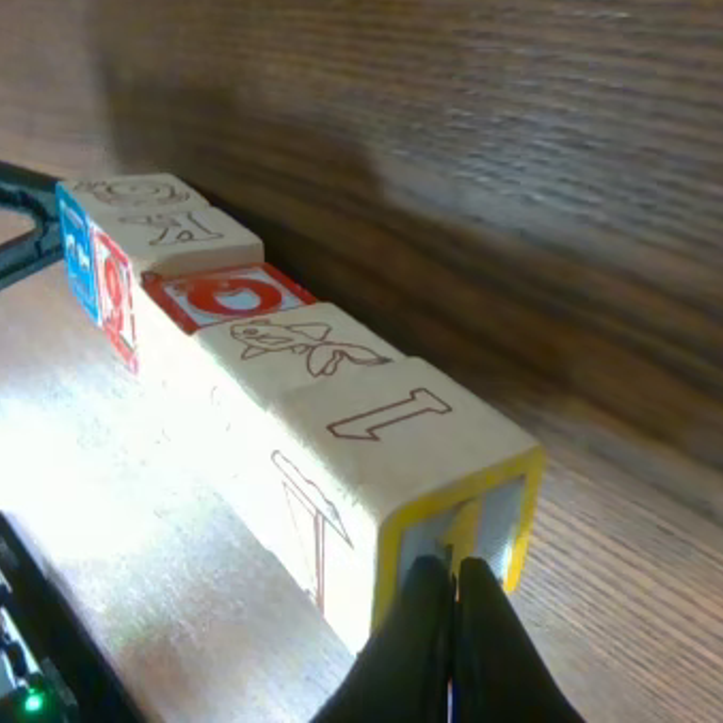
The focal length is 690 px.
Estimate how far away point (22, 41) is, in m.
0.255
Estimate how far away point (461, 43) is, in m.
0.114
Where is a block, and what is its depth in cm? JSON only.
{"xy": [378, 474], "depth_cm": 9.2}
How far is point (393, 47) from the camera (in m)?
0.126
